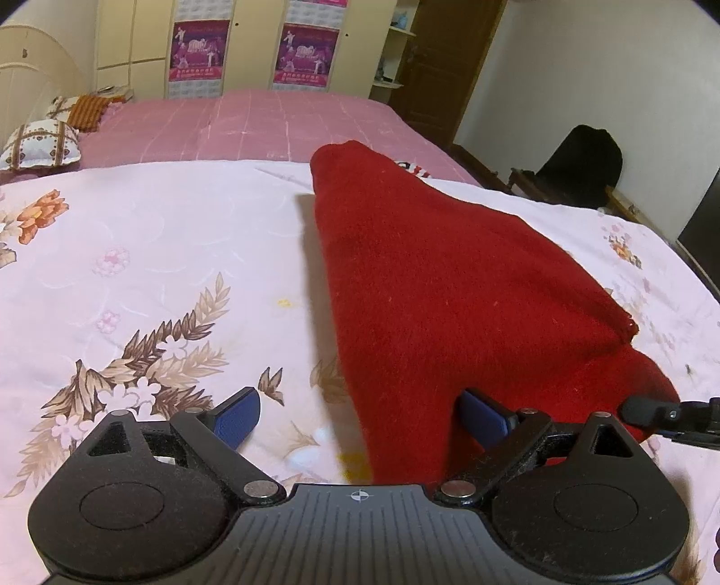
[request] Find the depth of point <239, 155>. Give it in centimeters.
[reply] 86.1 centimeters
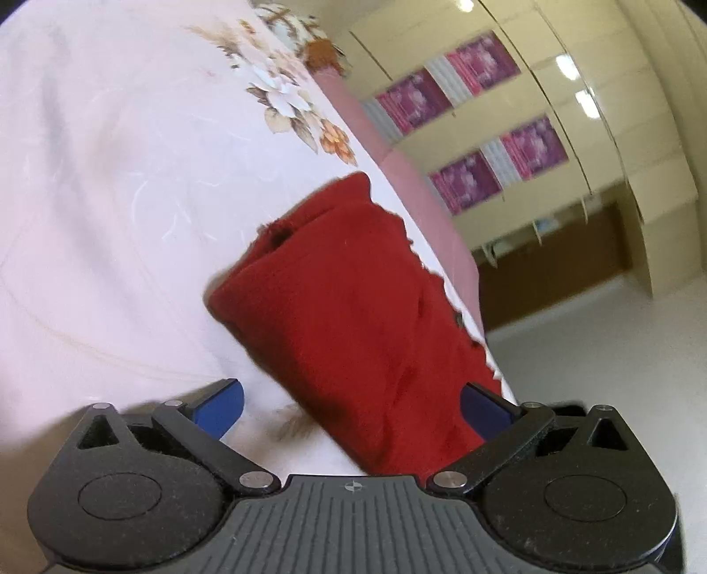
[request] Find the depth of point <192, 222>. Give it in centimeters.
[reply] 16.6 centimeters
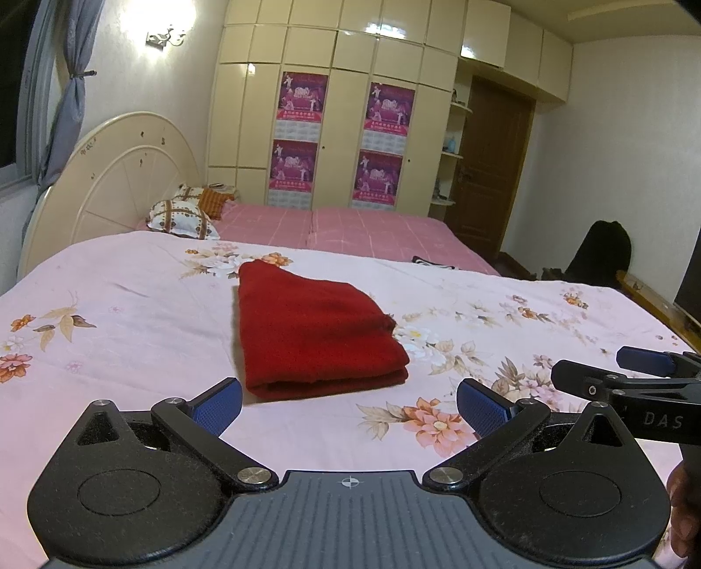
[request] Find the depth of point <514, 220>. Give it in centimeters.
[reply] 337.1 centimeters
